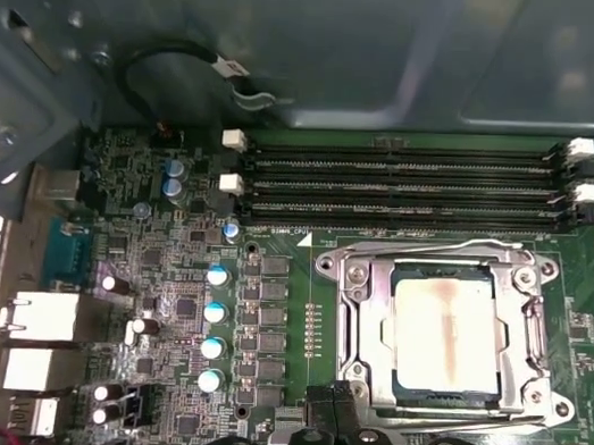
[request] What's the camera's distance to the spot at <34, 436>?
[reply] Estimated at 162mm.
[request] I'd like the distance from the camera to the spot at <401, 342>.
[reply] It's roughly 175mm from the lens.
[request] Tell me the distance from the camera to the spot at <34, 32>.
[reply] Around 130mm.
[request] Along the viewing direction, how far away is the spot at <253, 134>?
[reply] About 208mm from the camera.
